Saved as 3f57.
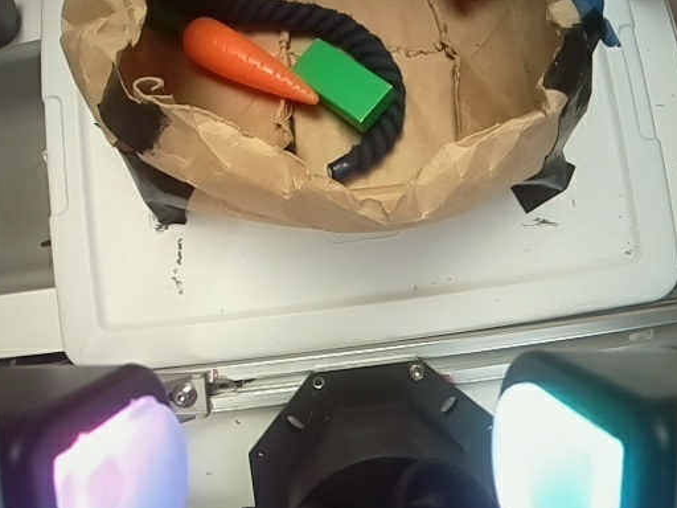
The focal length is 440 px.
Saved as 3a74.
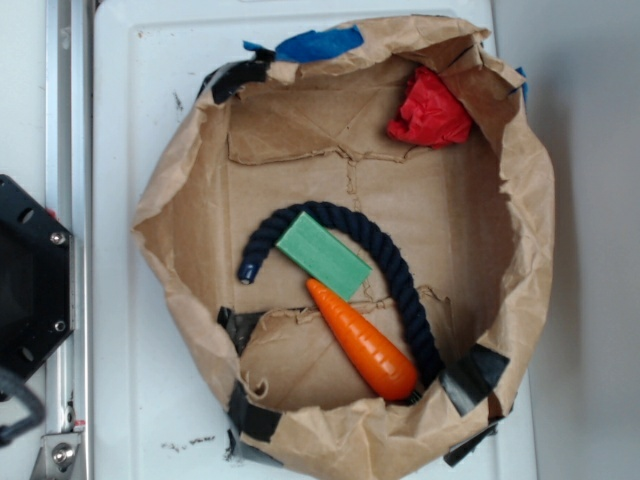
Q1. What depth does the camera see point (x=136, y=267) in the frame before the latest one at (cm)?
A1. 27.4 cm

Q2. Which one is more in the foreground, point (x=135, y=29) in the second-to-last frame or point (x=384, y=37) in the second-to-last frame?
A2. Point (x=135, y=29) in the second-to-last frame

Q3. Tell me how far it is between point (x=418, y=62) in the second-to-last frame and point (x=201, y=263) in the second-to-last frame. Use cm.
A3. 19.1 cm

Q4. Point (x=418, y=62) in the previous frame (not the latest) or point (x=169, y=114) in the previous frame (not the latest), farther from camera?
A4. Point (x=418, y=62) in the previous frame (not the latest)

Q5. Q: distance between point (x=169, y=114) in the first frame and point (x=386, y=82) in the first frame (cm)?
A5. 14.8 cm

